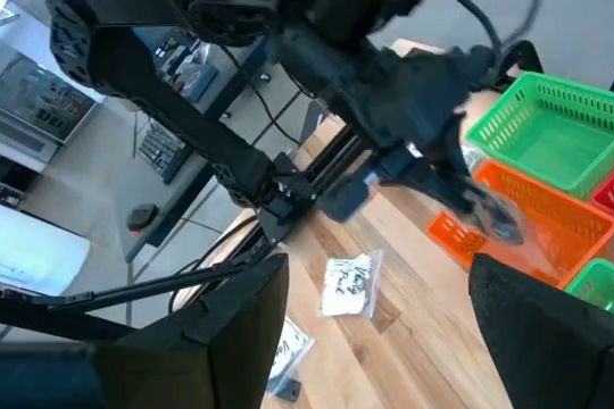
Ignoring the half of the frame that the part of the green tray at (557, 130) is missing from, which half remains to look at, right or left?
right
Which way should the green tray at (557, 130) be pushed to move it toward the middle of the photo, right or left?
left
